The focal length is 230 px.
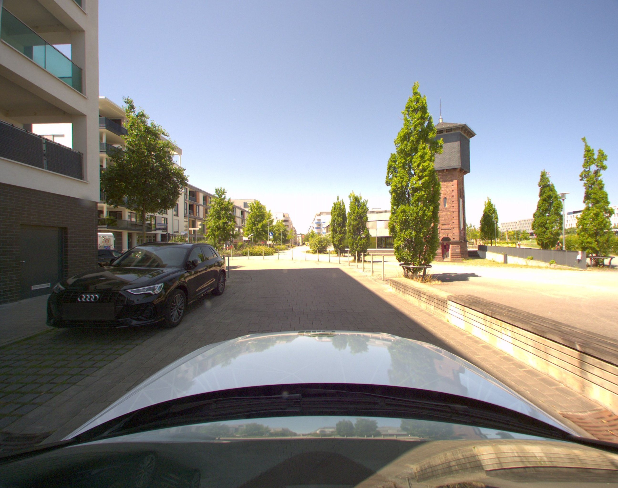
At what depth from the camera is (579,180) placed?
519 inches

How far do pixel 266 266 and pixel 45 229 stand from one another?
10572mm

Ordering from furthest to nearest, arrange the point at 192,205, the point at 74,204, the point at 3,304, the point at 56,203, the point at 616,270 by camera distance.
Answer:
the point at 192,205, the point at 616,270, the point at 74,204, the point at 56,203, the point at 3,304

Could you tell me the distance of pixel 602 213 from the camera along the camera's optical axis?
40.4 feet

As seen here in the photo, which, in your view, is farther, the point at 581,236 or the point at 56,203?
the point at 581,236

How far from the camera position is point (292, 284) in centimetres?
837

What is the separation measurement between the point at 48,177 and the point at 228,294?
6.13 m

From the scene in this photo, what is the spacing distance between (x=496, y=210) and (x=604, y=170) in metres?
27.2

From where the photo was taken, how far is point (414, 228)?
842cm

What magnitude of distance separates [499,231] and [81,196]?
1818 inches

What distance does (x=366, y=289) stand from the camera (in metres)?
7.64

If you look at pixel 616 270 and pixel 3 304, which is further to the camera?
pixel 616 270

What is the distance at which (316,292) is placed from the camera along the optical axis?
23.2 feet

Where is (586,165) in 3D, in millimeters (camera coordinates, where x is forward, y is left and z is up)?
(12874, -15211, 4240)

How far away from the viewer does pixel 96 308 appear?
362 centimetres

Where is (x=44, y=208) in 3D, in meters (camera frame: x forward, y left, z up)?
(6.65, 7.73, 0.96)

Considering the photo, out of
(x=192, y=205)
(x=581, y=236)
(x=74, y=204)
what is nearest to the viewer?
(x=74, y=204)

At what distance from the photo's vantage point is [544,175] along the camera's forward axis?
60.1 feet

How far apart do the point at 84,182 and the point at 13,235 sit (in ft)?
8.64

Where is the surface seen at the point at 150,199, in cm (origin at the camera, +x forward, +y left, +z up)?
(1298, 915, 237)

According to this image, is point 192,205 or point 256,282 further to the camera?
point 192,205

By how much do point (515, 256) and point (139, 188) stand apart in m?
30.3

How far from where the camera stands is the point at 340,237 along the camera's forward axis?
85.7 feet
